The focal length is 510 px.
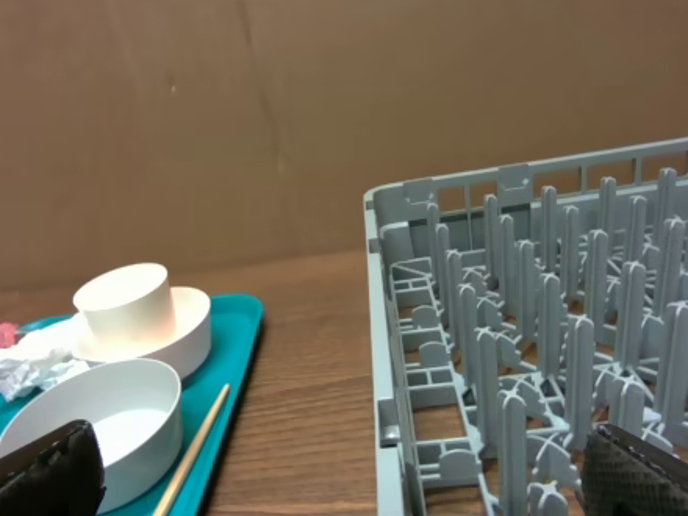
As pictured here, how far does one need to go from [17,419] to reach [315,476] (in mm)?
207

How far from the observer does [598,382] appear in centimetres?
32.9

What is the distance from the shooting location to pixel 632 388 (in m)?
0.218

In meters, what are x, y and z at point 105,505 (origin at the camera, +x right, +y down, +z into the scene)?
(-0.149, 0.155, 0.311)

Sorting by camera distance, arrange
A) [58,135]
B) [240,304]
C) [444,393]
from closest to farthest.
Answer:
[444,393]
[240,304]
[58,135]

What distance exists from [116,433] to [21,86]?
0.439 meters

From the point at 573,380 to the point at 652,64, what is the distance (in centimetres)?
42.1

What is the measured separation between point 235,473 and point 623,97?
0.535 meters

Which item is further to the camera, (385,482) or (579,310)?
(579,310)

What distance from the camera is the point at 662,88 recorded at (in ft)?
1.782

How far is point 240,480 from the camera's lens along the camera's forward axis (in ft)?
1.082

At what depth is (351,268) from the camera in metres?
0.592

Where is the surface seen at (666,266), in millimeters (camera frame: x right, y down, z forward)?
(229, 6, 358)

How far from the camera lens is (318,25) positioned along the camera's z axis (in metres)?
0.534

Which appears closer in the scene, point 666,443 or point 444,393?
point 666,443

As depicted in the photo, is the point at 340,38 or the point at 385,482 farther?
the point at 340,38

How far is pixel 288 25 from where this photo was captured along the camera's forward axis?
1.755ft

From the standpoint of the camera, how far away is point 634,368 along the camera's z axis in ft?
1.111

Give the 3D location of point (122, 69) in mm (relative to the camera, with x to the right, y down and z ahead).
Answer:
(-247, -210, 564)

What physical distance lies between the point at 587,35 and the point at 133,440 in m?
0.568

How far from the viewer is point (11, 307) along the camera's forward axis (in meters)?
0.658

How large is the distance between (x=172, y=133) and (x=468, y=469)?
48.7 centimetres

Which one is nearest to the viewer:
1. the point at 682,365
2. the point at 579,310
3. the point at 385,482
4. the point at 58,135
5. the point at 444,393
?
the point at 385,482
